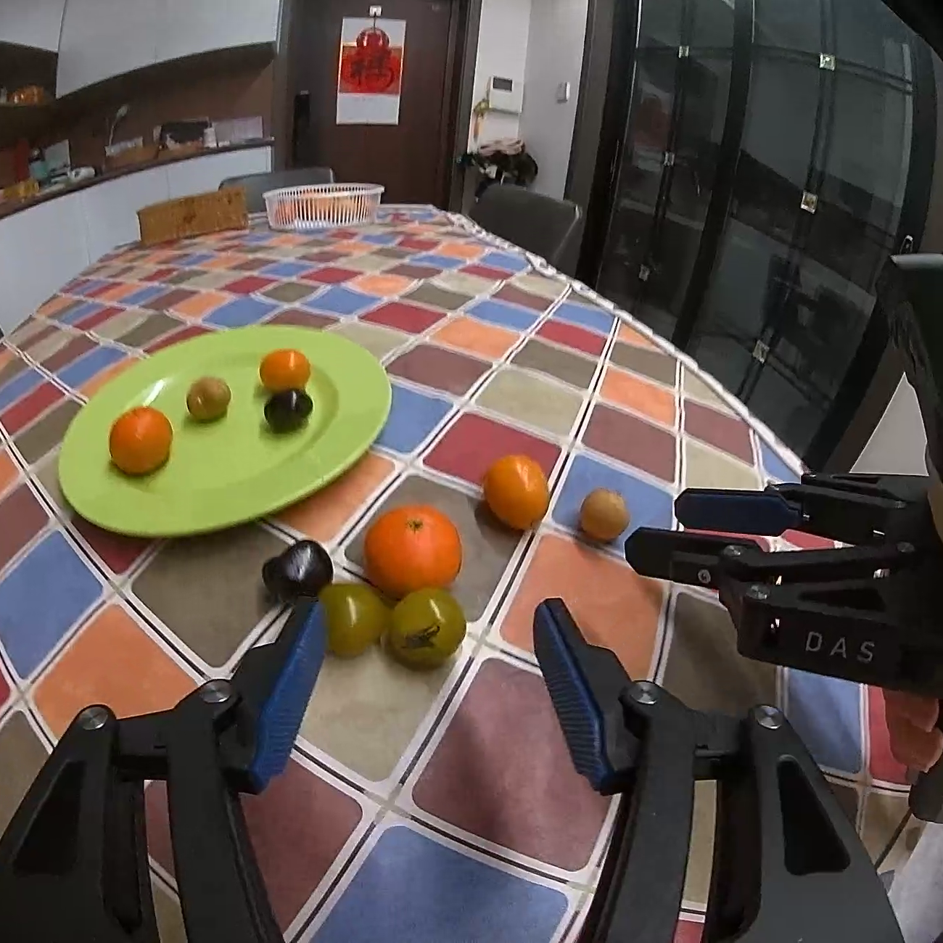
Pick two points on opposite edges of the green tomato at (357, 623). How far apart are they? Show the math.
True span: about 2.6 cm
Opposite edges: (349, 582), (363, 651)
Span in pixels = sqrt((363 - 349)^2 + (651 - 582)^2) = 70 px
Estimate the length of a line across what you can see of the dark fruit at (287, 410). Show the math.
True span: about 3.0 cm
Opposite edges: (264, 416), (313, 404)
Span in pixels = sqrt((313 - 264)^2 + (416 - 404)^2) = 50 px
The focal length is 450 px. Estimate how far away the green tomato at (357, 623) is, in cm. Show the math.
Depth = focal length * true span / span in pixels = 450 * 2.6 / 70 = 16.7 cm
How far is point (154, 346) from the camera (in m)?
0.352
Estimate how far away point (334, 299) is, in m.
0.436
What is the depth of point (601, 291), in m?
1.785
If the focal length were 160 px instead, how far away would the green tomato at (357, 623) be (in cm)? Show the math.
Depth = focal length * true span / span in pixels = 160 * 2.6 / 70 = 5.9 cm
